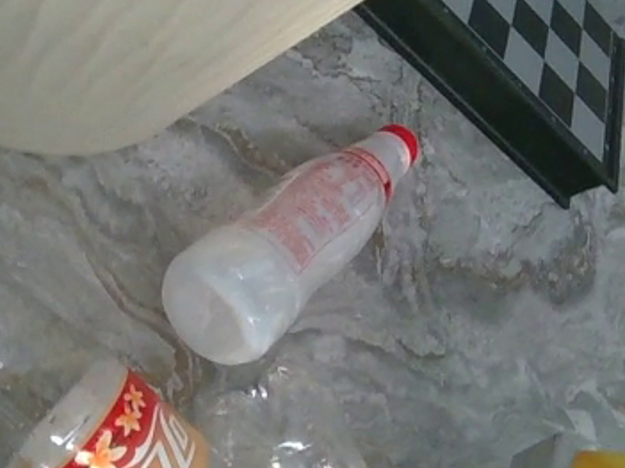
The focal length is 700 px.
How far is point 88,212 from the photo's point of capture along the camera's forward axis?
1.016 feet

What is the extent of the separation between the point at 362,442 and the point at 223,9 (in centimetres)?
25.3

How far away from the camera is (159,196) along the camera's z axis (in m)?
0.34

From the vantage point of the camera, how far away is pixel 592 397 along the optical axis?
1.745ft

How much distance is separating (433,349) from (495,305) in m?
0.08

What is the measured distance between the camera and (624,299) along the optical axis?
23.81 inches

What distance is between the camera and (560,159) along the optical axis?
0.55 meters

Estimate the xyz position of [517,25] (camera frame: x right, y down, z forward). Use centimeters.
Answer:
(14.9, -15.4, 53.6)

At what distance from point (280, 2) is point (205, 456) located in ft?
0.53

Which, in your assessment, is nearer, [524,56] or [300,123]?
[300,123]

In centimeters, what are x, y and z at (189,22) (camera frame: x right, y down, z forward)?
(-3.7, -6.4, 20.6)

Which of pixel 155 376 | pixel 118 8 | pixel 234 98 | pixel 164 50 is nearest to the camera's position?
pixel 118 8

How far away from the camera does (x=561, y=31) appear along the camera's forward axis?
0.58 metres

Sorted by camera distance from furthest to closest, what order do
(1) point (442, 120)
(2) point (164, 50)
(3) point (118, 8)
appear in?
1. (1) point (442, 120)
2. (2) point (164, 50)
3. (3) point (118, 8)

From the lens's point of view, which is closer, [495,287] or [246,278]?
[246,278]

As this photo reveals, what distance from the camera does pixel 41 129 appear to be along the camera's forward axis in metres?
0.27

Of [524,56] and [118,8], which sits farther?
[524,56]

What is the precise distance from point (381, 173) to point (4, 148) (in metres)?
0.19

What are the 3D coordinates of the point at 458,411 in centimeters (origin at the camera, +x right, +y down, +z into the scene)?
(8.6, 10.7, 43.4)

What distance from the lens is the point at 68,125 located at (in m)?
0.27

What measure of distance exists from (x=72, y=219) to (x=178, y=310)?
6.5cm

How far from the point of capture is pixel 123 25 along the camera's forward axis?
0.671 feet

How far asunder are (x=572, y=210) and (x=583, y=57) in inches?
4.88
